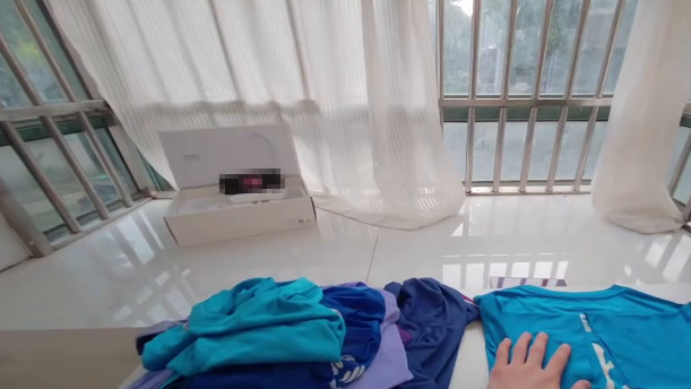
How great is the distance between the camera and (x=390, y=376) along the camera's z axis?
0.42 meters

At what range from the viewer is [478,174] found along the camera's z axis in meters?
1.17

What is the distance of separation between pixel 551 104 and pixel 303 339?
3.534 ft

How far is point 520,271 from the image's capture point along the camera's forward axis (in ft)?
4.61

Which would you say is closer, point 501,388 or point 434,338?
point 501,388

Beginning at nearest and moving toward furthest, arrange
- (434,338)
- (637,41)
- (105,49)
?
(434,338)
(637,41)
(105,49)

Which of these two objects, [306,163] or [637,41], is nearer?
[637,41]

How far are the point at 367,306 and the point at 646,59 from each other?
1.04m

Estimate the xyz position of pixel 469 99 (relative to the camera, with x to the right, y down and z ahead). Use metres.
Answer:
(0.383, -0.394, 1.033)

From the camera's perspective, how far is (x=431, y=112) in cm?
99.3

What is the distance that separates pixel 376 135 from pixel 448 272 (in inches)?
34.20

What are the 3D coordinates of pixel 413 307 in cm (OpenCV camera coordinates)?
(11.2, 24.6, 56.9)

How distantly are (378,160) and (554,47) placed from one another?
688 millimetres

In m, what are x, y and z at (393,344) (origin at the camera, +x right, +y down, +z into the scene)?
(0.066, 0.266, 0.470)

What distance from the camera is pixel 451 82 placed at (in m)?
1.04

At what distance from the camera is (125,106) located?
4.037ft

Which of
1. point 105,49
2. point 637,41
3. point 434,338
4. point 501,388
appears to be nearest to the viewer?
point 501,388

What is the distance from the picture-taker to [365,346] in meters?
0.43

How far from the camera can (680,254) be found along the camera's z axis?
2.682 ft

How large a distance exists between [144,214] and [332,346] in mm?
1409

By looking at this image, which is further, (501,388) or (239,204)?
(239,204)

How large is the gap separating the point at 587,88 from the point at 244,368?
3.994ft

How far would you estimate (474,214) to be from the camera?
49.53 inches
